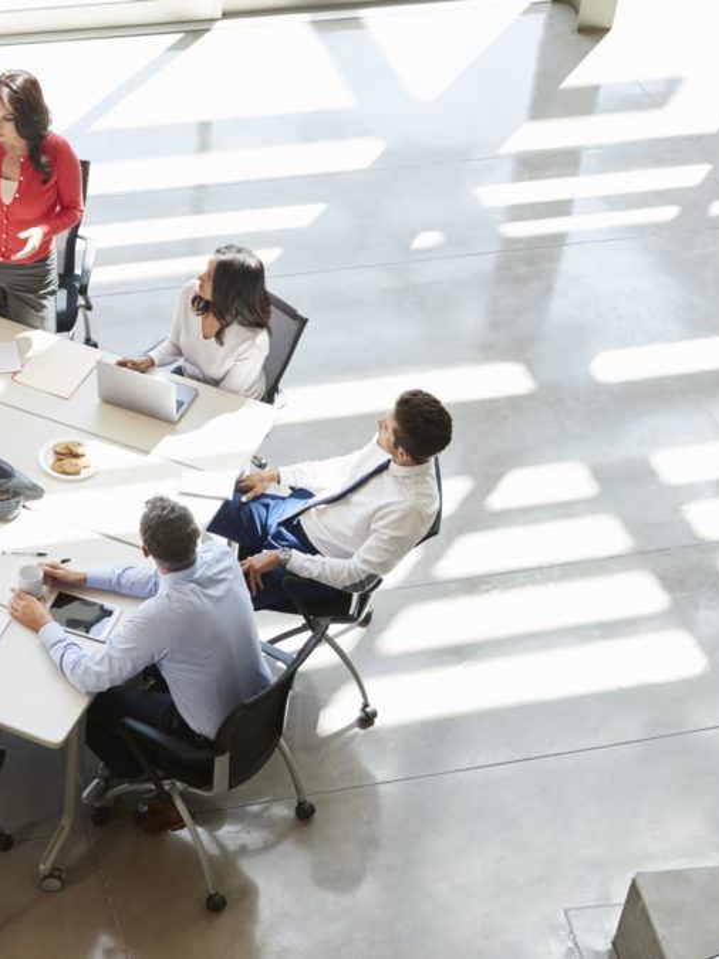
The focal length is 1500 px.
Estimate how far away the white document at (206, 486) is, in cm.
512.9
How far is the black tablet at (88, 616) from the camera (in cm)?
467.2
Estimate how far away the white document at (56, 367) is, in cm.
557.0
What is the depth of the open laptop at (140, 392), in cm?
533.6
